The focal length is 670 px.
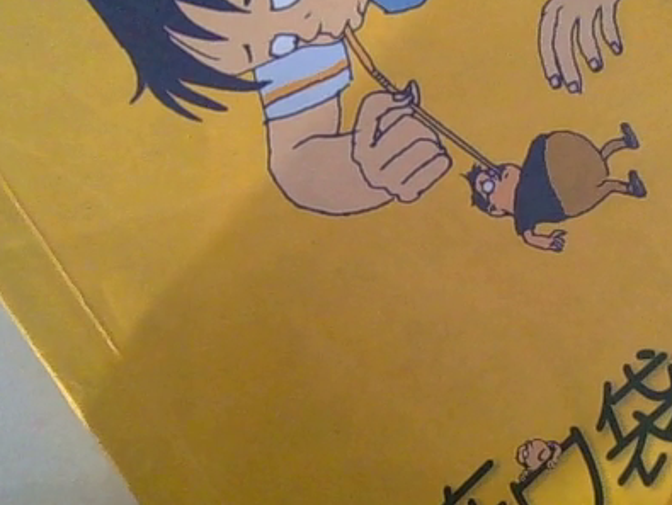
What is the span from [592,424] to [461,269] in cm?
3.0

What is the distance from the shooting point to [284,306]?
0.09 metres

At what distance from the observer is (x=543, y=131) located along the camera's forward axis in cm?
9.1

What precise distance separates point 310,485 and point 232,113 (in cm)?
4.9

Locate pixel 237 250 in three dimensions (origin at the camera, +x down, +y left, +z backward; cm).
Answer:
(0.0, 1.2, -8.7)

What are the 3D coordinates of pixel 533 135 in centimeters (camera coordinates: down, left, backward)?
(-1.6, -2.7, -9.1)

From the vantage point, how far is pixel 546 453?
0.297 ft

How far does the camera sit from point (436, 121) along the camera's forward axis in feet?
0.29

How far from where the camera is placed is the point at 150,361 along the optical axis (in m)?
0.09

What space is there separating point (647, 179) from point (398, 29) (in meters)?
0.04

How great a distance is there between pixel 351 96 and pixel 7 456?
0.219 ft

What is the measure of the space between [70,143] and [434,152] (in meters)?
0.04

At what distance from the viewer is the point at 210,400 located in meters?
0.09

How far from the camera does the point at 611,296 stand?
9.3cm

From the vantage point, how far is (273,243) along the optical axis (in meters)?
0.09

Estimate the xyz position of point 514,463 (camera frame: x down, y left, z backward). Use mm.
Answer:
(30, -25, -90)

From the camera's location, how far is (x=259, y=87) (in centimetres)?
8.8

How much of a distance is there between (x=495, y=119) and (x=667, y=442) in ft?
0.18
